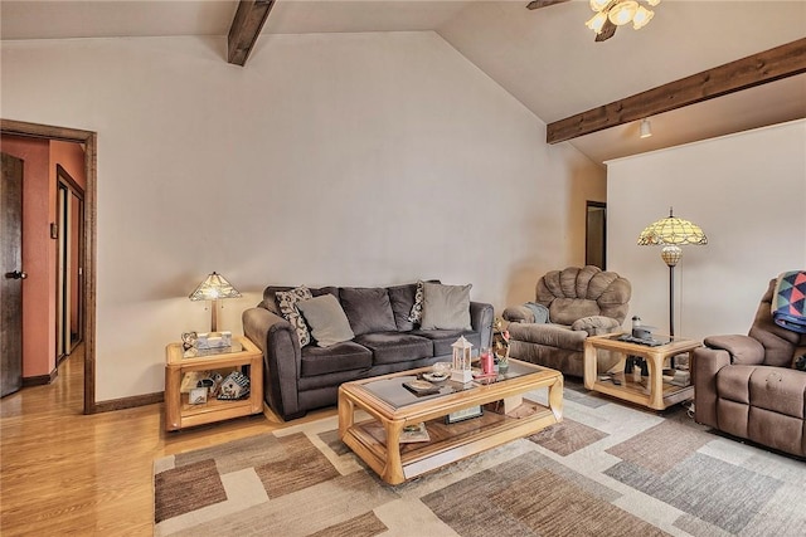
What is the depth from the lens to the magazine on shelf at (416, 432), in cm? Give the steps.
Opposite edges: (399, 441), (429, 435)
True size across the line of sight ≈ 16.7 cm
Apparent size = √((429 − 399)² + (441 − 435)²) = 31 px
Focal length ≈ 420 px
Depth = focal length × true size / apparent size = 420 × 16.7 / 31 = 226.3 cm
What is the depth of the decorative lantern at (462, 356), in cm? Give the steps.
Opposite edges: (461, 335), (461, 382)
True size across the line of sight ≈ 28.0 cm
Apparent size = 382 − 335 = 47 px
Depth = focal length × true size / apparent size = 420 × 28.0 / 47 = 250.2 cm
